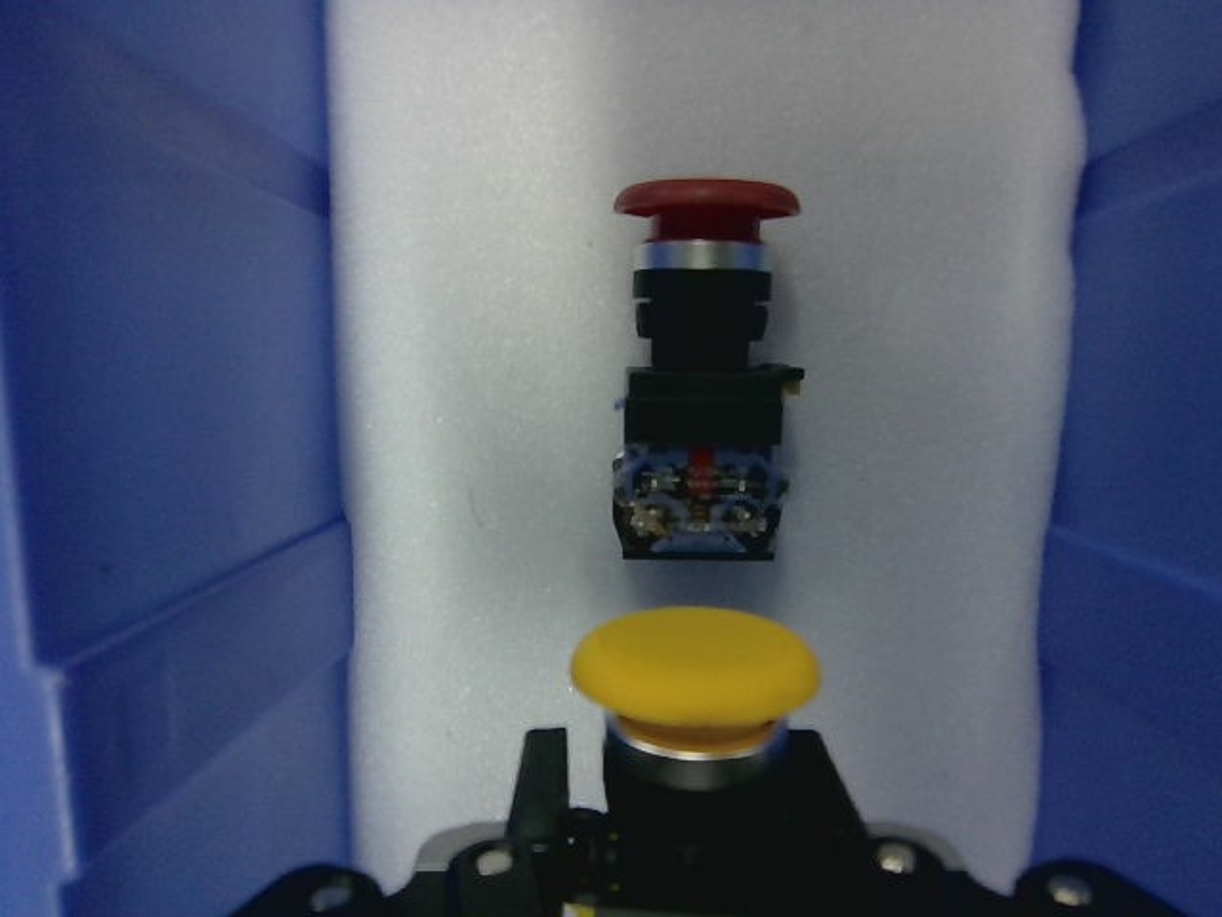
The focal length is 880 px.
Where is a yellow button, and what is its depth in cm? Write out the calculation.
Position in the image: (680, 667)
Edge pixels: (571, 666), (818, 666)
Apparent span = 818 - 571 = 247 px
Real span ≈ 4.3 cm
Depth = focal length * real span / apparent span = 880 * 4.3 / 247 = 15.3 cm
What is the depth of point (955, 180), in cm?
21.1
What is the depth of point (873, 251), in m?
0.214
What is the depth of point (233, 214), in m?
0.171
